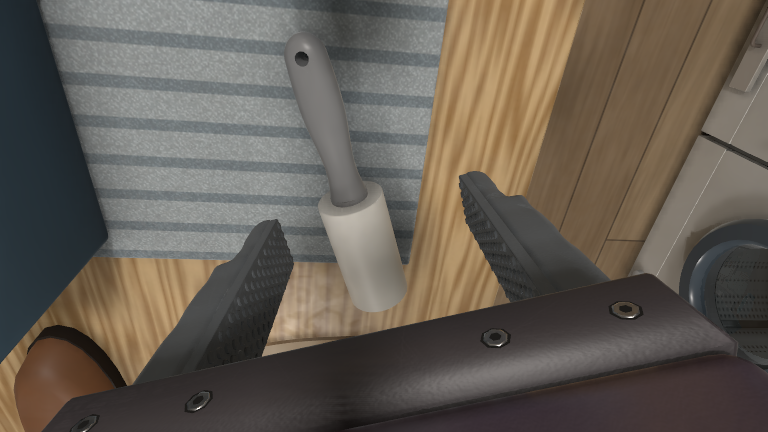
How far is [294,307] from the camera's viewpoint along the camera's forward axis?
42.1cm

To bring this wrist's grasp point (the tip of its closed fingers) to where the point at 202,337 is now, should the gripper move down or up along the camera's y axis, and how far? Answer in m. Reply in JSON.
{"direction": "down", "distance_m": 0.030}

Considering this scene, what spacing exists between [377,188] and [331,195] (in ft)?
0.120

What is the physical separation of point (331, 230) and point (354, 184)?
0.130ft

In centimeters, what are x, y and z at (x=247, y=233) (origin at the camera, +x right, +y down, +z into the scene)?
(-11.9, 1.5, 36.2)

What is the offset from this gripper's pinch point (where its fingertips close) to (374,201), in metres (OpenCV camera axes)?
(-0.002, -0.013, 0.121)

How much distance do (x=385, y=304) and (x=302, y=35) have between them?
21.4 centimetres

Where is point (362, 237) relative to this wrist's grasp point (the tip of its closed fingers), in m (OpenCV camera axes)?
(-0.011, 0.014, 0.125)

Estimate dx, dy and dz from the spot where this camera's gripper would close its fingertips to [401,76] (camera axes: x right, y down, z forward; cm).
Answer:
(1.7, -10.4, 11.6)

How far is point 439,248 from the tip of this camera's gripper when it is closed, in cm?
22.0

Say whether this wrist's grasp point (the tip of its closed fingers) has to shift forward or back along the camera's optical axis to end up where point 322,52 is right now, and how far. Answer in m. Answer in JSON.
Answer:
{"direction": "forward", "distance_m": 0.073}

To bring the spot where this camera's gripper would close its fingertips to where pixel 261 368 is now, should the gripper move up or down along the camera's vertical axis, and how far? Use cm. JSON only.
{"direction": "down", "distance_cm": 2.5}

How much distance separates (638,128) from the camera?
1241 millimetres

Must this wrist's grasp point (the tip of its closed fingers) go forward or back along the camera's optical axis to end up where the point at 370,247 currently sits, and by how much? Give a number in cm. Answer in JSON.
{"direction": "forward", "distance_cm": 13.1}

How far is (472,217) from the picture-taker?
0.531 ft

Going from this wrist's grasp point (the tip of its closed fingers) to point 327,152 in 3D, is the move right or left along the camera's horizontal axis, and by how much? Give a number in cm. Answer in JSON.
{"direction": "left", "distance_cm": 3.5}

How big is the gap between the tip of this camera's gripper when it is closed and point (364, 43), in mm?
159

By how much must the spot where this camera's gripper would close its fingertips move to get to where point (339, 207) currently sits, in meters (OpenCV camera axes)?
(-0.029, -0.009, 0.126)

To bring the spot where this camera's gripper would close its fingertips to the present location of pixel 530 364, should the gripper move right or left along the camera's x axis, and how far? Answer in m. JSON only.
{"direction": "right", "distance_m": 0.026}

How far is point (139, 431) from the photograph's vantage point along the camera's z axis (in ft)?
0.218
